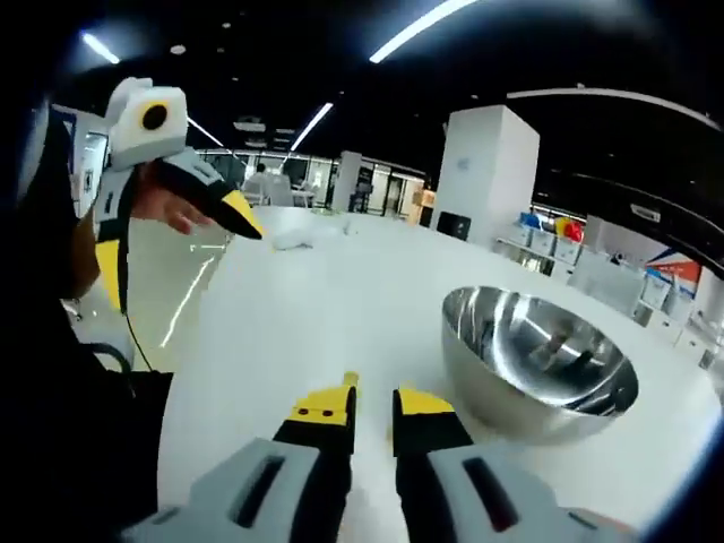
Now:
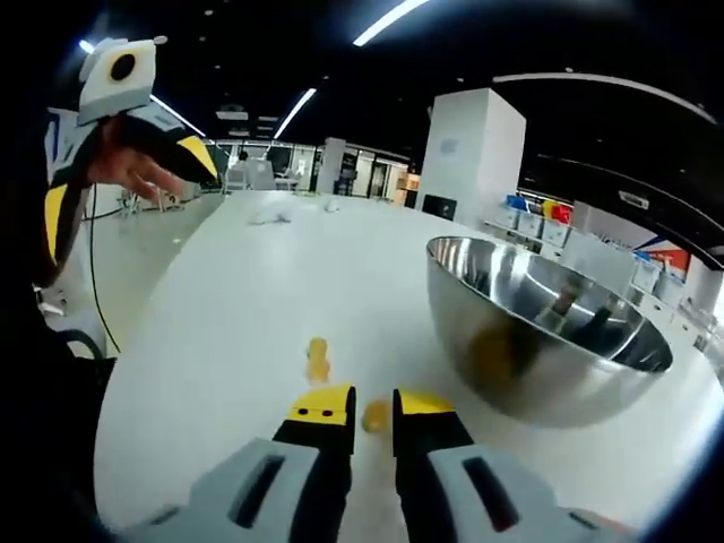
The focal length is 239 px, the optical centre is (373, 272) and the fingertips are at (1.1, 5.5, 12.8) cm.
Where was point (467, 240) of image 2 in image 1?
[477, 290]
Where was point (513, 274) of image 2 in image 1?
[513, 318]
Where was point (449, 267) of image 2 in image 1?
[459, 322]
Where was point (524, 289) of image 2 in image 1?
[522, 331]
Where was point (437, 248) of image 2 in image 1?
[451, 304]
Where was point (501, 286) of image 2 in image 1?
[503, 330]
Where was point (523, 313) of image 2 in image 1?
[519, 352]
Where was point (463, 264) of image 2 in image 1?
[471, 315]
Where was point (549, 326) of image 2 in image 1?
[540, 364]
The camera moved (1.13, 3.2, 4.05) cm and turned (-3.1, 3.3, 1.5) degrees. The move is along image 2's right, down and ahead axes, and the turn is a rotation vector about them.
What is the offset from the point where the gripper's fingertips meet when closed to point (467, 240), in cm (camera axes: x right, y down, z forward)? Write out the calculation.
Same point in image 1: (477, 290)
Lens distortion: too large to triangulate
Depth ≈ 19.7 cm
Right of the camera ≈ 8.3 cm
Down from the camera ≈ -2.8 cm
From the fingertips = (right, down, depth) - fingertips = (8.3, -2.8, 19.7) - (1.1, 5.5, 12.8) = (7.2, -8.3, 6.9) cm
Would the fingertips close on that exact spot? no
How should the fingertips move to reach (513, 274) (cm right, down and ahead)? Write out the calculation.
Same point in image 1: (513, 318)
Lens distortion: too large to triangulate
Depth ≈ 19.5 cm
Right of the camera ≈ 13.0 cm
Down from the camera ≈ 0.2 cm
From the fingertips = (right, down, depth) - fingertips = (13.0, 0.2, 19.5) - (1.1, 5.5, 12.8) = (11.9, -5.3, 6.7) cm
Would the fingertips close on that exact spot? no
